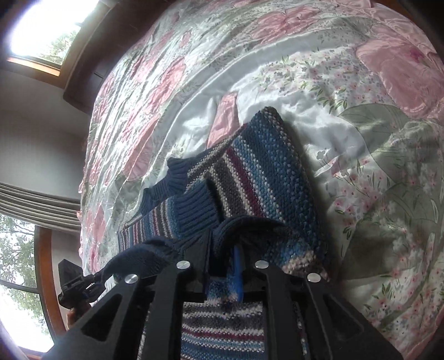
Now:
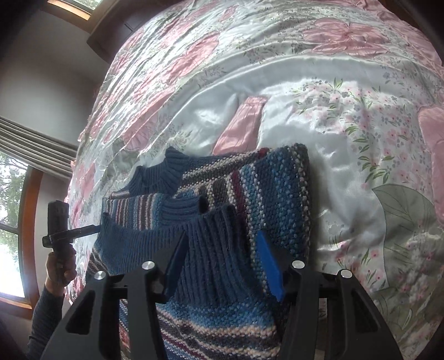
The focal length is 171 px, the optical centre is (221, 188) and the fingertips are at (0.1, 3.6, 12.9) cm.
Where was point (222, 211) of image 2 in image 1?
[228, 181]
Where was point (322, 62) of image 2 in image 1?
[269, 49]
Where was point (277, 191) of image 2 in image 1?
[263, 143]
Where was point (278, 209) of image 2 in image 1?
[269, 155]
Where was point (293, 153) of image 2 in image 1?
[265, 113]
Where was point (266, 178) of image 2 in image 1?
[253, 139]
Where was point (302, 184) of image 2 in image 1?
[279, 129]
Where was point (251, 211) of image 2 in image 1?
[250, 169]
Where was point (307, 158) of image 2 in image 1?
[278, 114]
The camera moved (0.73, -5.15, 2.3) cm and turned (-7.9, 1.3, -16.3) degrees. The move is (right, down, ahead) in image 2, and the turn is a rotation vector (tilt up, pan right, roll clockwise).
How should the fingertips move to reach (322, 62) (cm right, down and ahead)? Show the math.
Match in image 1: (269, 49)
Lens distortion: too large to triangulate
Estimated depth ≈ 12.7 cm
Right of the camera ≈ 11.3 cm
Down from the camera ≈ -14.3 cm
From the fingertips = (right, down, depth) − fingertips = (11.3, -14.3, 12.7) − (0.1, 3.6, 12.9) = (11.2, -17.9, -0.2) cm
Would the fingertips close on that exact spot? no
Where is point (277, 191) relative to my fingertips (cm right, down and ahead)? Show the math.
Match in image 1: (263, 143)
Lens distortion: small
Corrected for the turn = (263, 143) rotated by (7.9, -1.3, 16.3) degrees = (275, 131)
Disparity in y = 131 − 191 = -60 px
Pixels from centre = 131 − 188 = -57 px
Depth = (focal length × move down − pixels from centre × move ahead) / disparity = (171 × (-5.15) − (-57) × 2.3) / (-60) = (-880.65 − (-131.1)) / (-60) = -749.55 / (-60) = 12.5 cm
Right of the camera = (x − centre x) × depth / focal length = (277 − 221) × 12.5 / 171 = 4.1 cm
Down from the camera = (y − centre y) × depth / focal length = (191 − 188) × 12.5 / 171 = 0.2 cm
From the fingertips = (right, down, depth) − fingertips = (4.1, 0.2, 12.5) − (0.1, 3.6, 12.9) = (4.0, -3.4, -0.4) cm
Would the fingertips close on that exact spot? no
